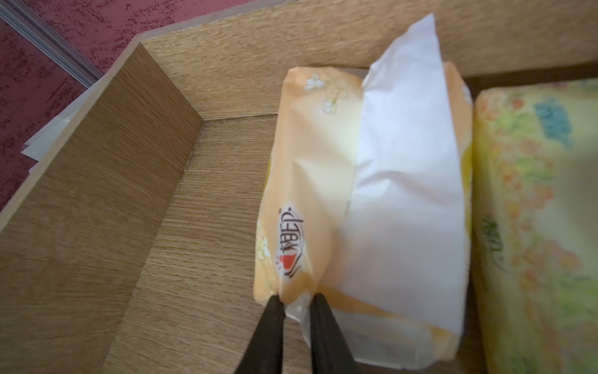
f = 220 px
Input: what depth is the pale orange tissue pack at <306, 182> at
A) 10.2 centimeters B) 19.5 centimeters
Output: A)
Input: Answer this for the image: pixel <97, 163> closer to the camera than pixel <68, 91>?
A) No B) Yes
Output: B)
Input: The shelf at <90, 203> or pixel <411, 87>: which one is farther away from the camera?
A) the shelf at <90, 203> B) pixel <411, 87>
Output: A)
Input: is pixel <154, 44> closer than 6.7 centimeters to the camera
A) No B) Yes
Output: A)
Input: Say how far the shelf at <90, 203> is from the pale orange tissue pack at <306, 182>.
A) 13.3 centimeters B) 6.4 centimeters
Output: A)
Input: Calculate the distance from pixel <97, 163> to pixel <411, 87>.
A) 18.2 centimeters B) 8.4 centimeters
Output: A)
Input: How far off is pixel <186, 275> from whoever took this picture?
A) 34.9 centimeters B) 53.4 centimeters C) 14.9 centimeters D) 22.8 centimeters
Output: C)
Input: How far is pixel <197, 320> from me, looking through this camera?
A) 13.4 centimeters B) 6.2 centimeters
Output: A)
